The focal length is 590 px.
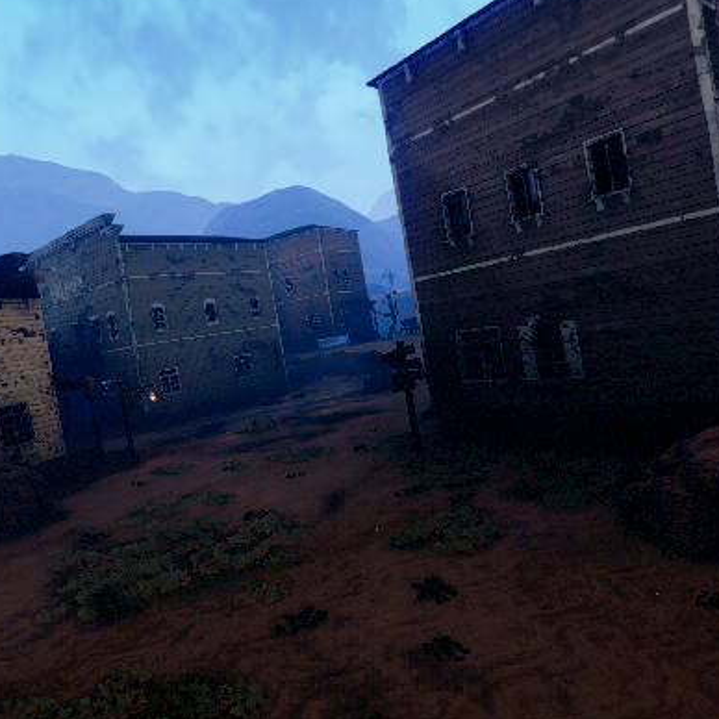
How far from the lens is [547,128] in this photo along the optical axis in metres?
14.6

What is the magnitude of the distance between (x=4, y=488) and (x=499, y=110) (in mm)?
16498

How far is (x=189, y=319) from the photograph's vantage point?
3611 cm

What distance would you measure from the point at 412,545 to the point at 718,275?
807 cm

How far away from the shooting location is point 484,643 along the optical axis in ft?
24.1

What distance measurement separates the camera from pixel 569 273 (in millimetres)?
14865

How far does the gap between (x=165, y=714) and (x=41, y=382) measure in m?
17.2

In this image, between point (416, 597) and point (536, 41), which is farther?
point (536, 41)

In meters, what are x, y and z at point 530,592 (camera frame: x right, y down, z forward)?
(2.22, 3.11, 8.51)

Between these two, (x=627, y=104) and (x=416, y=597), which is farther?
(x=627, y=104)

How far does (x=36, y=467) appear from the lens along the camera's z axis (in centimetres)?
1969

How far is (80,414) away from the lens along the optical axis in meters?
37.6

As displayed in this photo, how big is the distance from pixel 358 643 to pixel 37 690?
4207mm

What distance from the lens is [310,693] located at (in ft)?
21.9

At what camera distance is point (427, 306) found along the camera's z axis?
18063 millimetres

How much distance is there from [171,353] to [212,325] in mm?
3775

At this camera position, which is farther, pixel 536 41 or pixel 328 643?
pixel 536 41

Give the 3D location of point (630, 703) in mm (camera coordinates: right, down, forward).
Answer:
(2460, 3199, 6088)

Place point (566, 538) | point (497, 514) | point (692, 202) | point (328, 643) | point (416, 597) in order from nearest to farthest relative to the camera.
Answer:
point (328, 643) < point (416, 597) < point (566, 538) < point (497, 514) < point (692, 202)

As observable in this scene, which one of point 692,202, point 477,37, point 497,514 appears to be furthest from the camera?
point 477,37

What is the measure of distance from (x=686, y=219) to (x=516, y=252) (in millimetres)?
3775

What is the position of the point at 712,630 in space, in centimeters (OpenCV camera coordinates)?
(376, 295, 723)

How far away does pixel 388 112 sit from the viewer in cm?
1786
